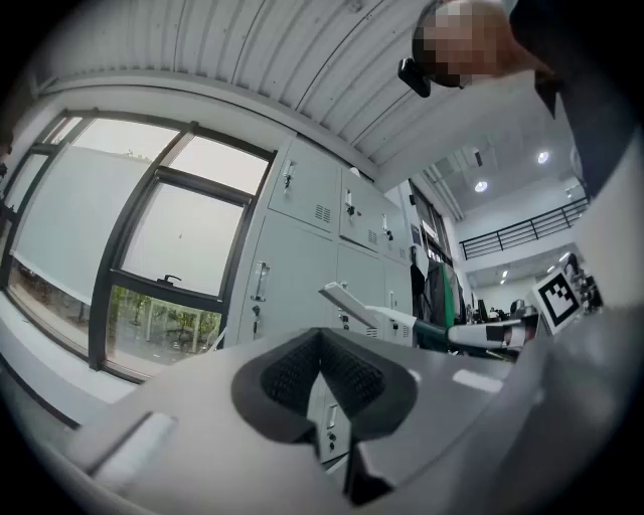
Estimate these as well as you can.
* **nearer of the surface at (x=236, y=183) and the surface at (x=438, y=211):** the surface at (x=236, y=183)
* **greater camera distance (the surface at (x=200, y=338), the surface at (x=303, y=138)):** the surface at (x=303, y=138)
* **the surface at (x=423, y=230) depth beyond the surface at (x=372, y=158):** 1.1 meters
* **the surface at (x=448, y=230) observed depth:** 3.6 meters
